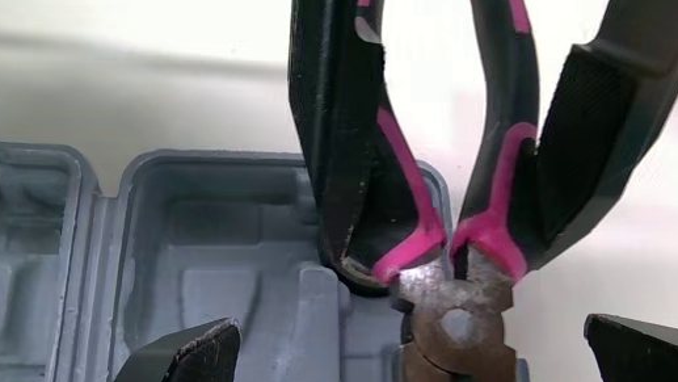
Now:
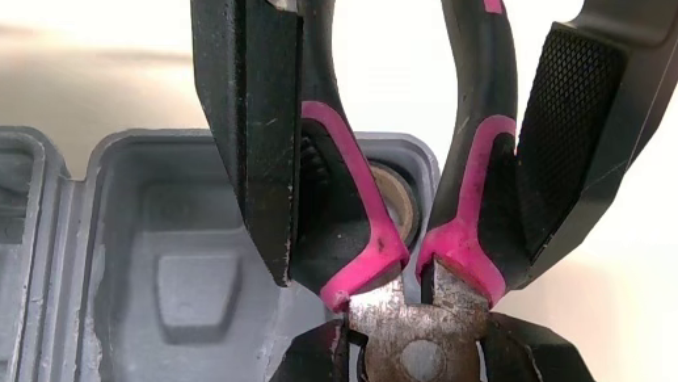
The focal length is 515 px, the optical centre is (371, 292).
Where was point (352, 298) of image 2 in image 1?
moved
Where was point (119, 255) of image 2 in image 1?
[147, 268]
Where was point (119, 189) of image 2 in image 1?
[148, 206]
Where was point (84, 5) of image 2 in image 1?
[115, 26]
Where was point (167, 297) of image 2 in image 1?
[191, 308]
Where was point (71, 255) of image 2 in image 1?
[103, 267]
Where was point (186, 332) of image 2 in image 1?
hidden
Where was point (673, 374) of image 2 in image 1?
out of view
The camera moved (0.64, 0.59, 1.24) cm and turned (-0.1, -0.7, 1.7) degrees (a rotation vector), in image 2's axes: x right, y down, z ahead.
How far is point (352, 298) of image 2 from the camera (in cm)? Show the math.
Same point in image 1: it moved, so can't triangulate
Depth by eye ≈ 9.2 cm
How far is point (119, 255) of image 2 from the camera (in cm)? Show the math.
Same point in image 1: (147, 268)
Lens distortion: small
Corrected for the turn = (147, 268) rotated by (0.1, 0.7, -1.7) degrees = (154, 274)
Shift in x = 154 - 119 = 35 px
Pixels from centre = 154 - 371 = -217 px
Depth = (focal length * move right - pixels from centre * move ahead) / shift = (515 * 0.64 - (-217) * 1.24) / 35 = (329.6 - (-269.08)) / 35 = 598.68 / 35 = 17.1 cm
